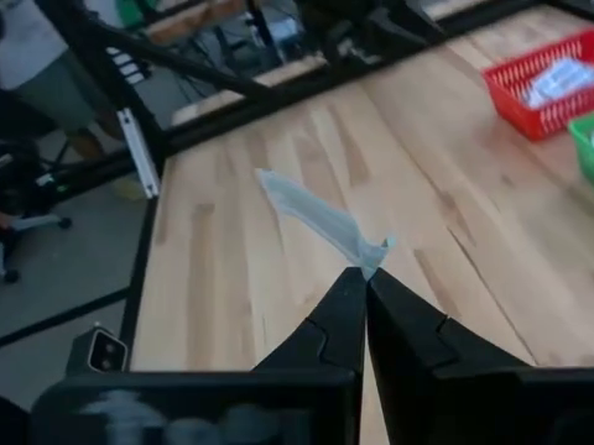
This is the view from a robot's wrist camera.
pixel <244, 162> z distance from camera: 64.4 cm
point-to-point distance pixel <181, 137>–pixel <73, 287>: 167.2 cm
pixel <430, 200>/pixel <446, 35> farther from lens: pixel <446, 35>
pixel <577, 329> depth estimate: 28.8 cm
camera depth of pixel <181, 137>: 75.3 cm
